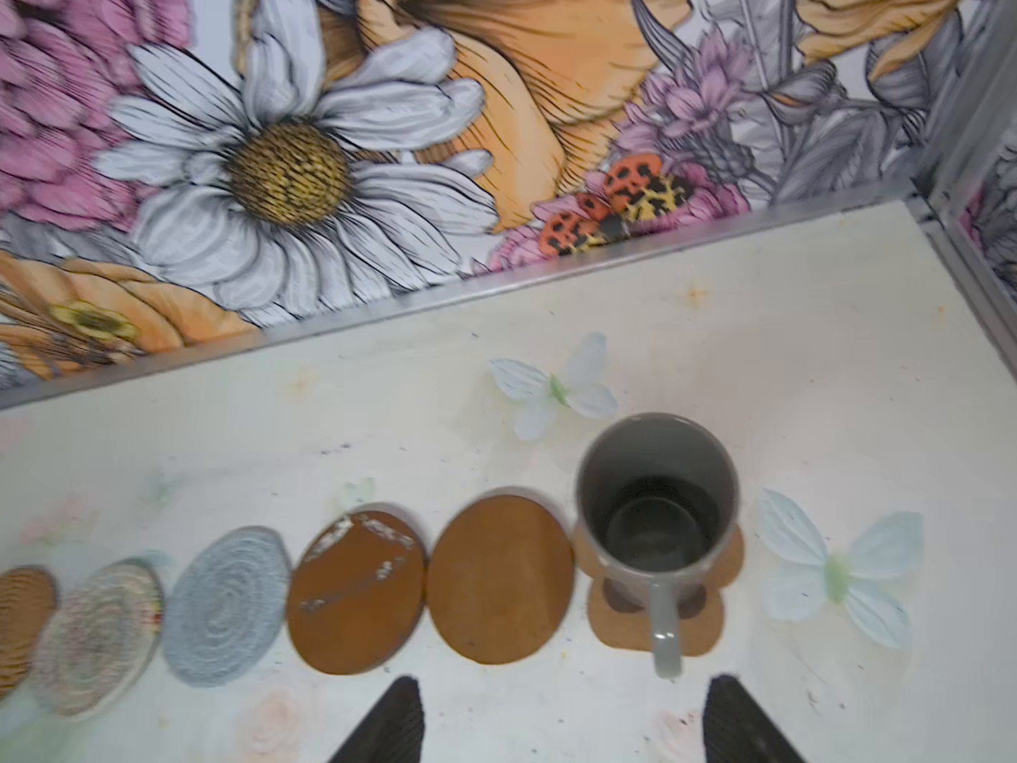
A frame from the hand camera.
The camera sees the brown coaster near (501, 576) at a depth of 349 mm.
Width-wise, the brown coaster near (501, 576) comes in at 106 mm.
